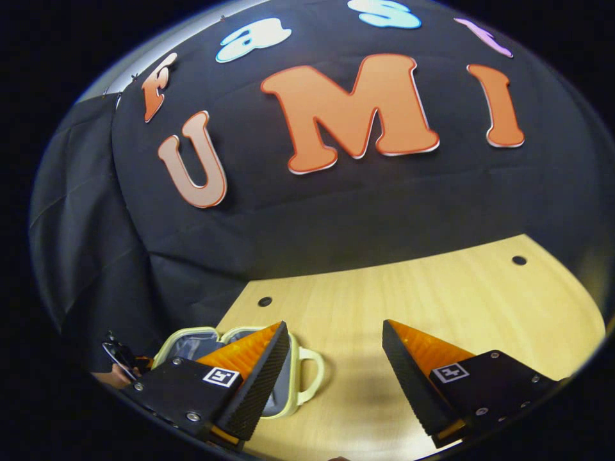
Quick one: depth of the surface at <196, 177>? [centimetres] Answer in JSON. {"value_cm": 55.0}
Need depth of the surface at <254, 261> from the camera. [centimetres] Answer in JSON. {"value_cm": 69.6}
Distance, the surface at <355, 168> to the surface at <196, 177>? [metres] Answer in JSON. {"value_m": 0.465}
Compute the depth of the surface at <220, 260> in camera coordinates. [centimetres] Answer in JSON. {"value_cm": 72.2}
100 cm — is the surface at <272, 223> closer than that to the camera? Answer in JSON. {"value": true}
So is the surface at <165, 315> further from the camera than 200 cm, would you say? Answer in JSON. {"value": false}
